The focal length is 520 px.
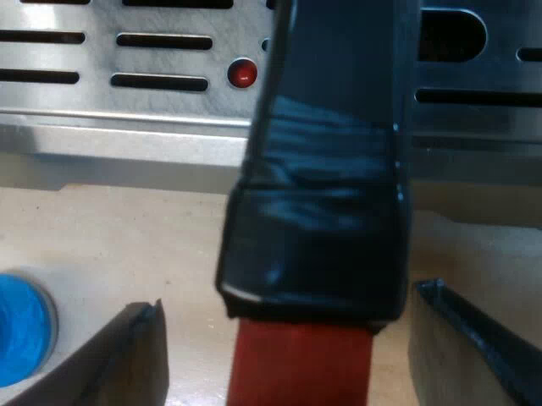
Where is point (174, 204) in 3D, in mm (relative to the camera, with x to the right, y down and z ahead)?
(-48, -4, 241)

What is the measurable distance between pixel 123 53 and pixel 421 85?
0.108 m

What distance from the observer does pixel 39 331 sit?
0.228m

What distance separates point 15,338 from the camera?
22.3cm

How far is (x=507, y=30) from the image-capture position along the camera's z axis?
0.581 feet

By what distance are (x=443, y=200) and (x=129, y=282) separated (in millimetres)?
142

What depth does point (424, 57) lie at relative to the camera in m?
0.183

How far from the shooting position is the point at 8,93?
0.195 meters

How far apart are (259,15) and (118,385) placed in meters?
0.142

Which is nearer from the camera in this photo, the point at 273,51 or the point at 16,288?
the point at 273,51

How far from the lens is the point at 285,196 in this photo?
7.1 centimetres

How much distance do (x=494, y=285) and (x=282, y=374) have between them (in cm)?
17.6

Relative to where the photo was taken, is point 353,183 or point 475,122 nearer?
point 353,183

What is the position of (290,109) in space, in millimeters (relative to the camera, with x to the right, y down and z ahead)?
(2, -15, 74)

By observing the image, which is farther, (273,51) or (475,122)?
(475,122)

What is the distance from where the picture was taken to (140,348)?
0.342 ft

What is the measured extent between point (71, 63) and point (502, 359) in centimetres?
17.8

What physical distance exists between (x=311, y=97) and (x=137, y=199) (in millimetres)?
185

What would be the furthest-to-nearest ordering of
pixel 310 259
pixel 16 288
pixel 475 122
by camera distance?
pixel 16 288
pixel 475 122
pixel 310 259

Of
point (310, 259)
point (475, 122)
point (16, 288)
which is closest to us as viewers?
point (310, 259)

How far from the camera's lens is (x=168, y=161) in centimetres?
19.1

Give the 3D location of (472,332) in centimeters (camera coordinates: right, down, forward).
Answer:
(3.2, 2.0, 8.6)

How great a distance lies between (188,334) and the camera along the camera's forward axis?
0.233 m
